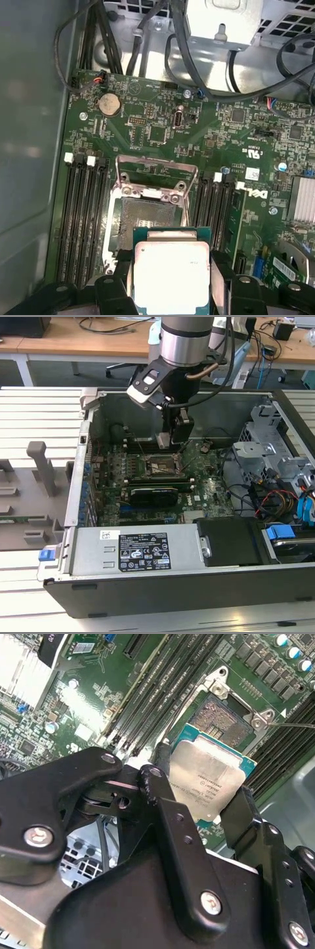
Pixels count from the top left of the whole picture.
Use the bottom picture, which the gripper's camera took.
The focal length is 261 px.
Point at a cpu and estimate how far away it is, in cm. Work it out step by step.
Location: (207, 771)
Edges: (170, 755), (232, 796)
Size in the image = sqrt((232 - 170)^2 + (796 - 755)^2) = 74 px
Real size: about 4.2 cm
Distance from the camera = focal length * real size / size in the image = 261 * 4.2 / 74 = 14.8 cm
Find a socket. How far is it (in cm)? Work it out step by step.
Location: (227, 722)
Edges: (199, 707), (242, 742)
Size in the image = sqrt((242 - 199)^2 + (742 - 707)^2) = 55 px
Real size: about 5.1 cm
Distance from the camera = focal length * real size / size in the image = 261 * 5.1 / 55 = 24.2 cm
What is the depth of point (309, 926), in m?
0.07
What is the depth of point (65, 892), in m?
0.06
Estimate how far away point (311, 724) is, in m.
0.24
